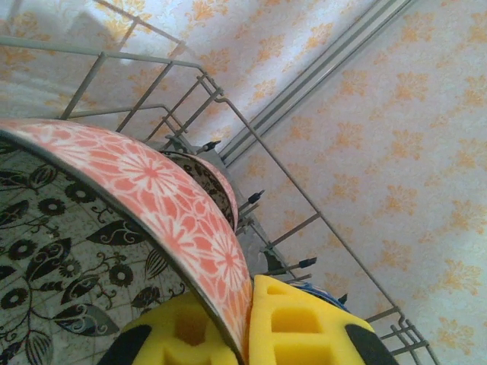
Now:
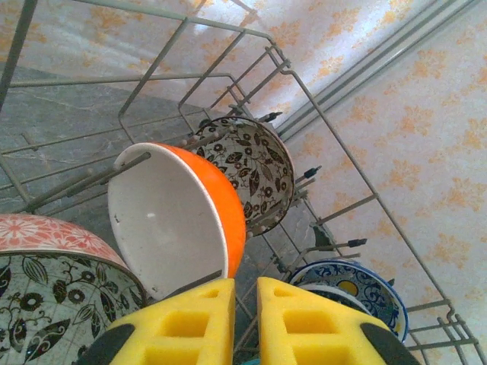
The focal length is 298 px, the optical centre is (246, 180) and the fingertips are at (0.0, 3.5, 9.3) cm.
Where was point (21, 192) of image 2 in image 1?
out of view
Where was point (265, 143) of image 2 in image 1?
[206, 173]
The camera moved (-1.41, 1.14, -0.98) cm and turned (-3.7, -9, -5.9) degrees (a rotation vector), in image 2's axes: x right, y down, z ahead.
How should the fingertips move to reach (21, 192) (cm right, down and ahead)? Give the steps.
Same point in image 1: out of view, so can't triangulate
Depth by eye ≈ 23.1 cm
Right of the camera ≈ -17.6 cm
Down from the camera ≈ 1.0 cm
From the fingertips = (right, down, depth) − fingertips = (-17.6, 1.0, 23.1) − (0.0, 3.5, 9.3) = (-17.6, -2.5, 13.8) cm
Is that point where the fingertips would close? no
